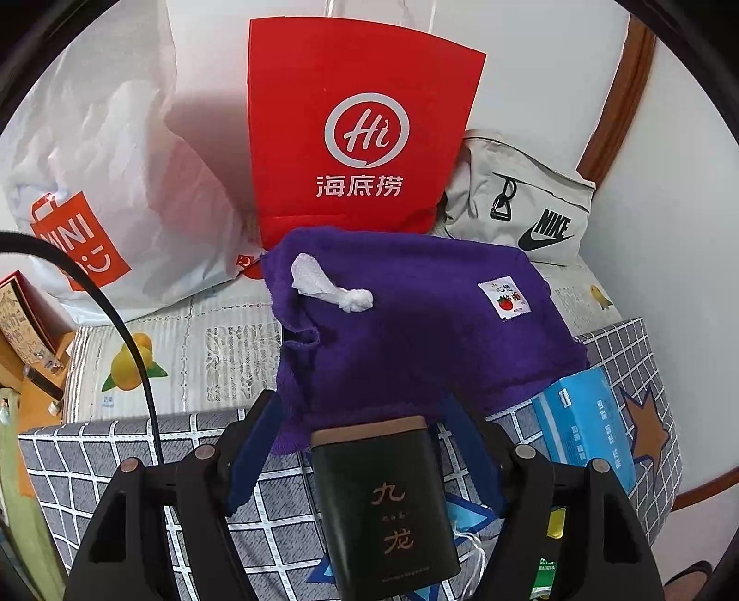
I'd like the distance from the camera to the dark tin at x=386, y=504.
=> 14.4 centimetres
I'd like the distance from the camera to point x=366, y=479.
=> 15.2 centimetres
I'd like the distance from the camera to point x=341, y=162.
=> 25.5 centimetres
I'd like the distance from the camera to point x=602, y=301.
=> 41.0 centimetres
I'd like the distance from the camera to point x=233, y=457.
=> 7.1 centimetres
